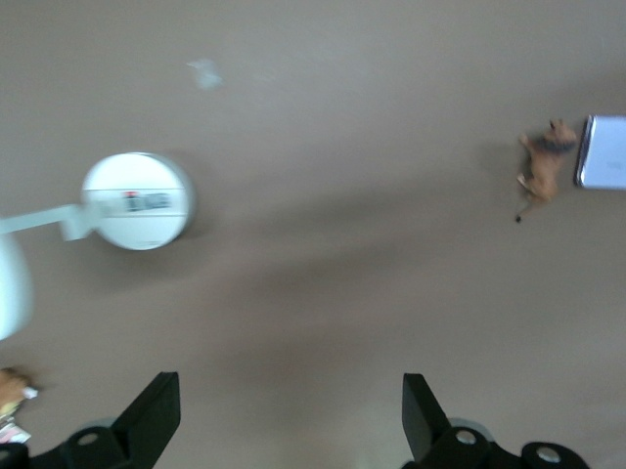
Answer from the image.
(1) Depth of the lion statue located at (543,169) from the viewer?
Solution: 17.3 inches
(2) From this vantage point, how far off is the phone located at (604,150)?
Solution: 18.4 inches
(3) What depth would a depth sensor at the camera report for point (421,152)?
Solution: 18.7 inches
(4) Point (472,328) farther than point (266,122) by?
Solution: 3.2 inches
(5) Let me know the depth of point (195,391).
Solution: 22.1 inches
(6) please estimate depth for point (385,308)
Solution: 20.9 inches
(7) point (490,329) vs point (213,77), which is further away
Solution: point (490,329)
